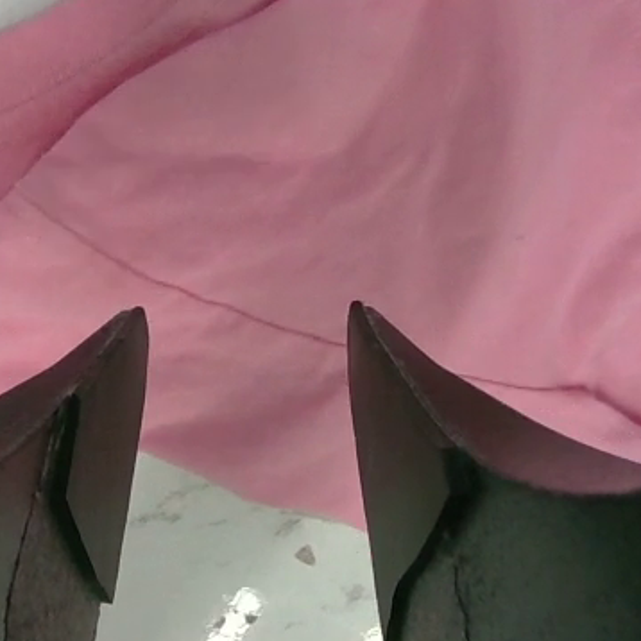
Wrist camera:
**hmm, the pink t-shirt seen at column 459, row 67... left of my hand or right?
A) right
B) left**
A

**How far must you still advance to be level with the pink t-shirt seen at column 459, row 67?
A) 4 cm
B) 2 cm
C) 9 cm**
C

